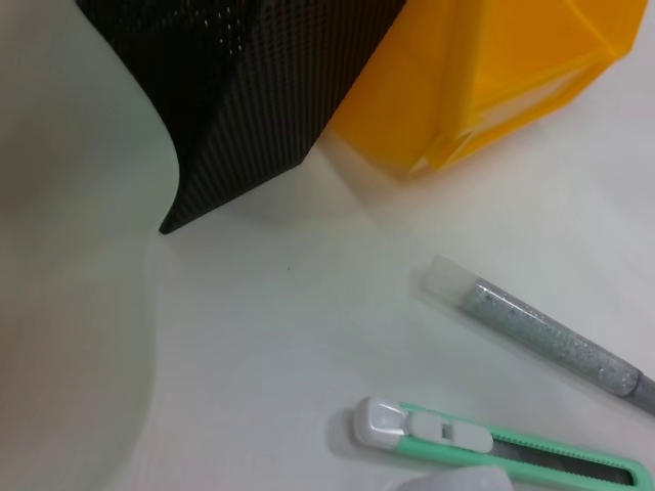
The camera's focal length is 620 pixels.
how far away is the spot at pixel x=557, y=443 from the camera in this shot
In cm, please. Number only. 23.2
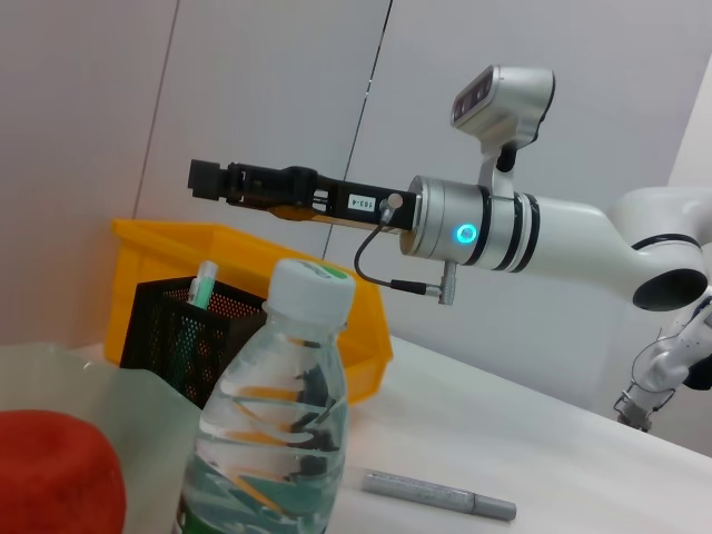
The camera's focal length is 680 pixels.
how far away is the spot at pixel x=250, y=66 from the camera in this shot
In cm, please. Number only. 67.7
